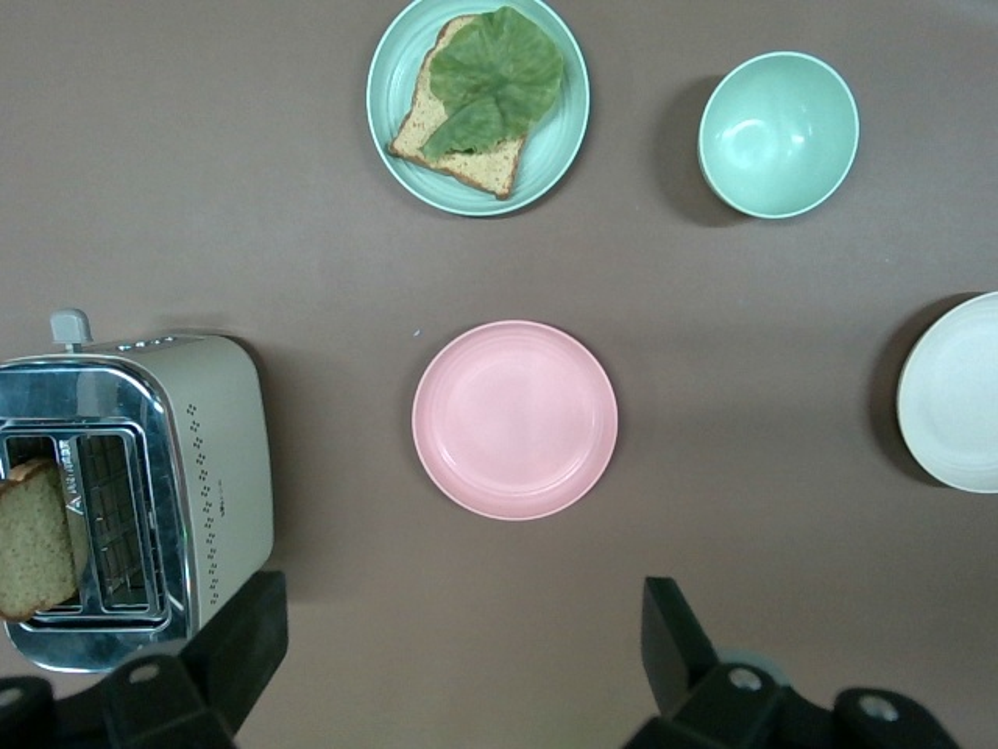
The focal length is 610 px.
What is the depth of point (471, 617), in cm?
64.3
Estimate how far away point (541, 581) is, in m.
0.635
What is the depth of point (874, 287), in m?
0.576
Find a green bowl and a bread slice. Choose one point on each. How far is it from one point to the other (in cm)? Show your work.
Green bowl: pixel (778, 131), depth ≈ 54.2 cm
Bread slice: pixel (31, 539), depth ≈ 42.8 cm
Difference across the image ≈ 67.6 cm
Depth difference = 54.2 − 42.8 = 11.4 cm
Total distance = √(difference across the image² + depth difference²) = √(67.6² + 11.4²) = 68.6 cm
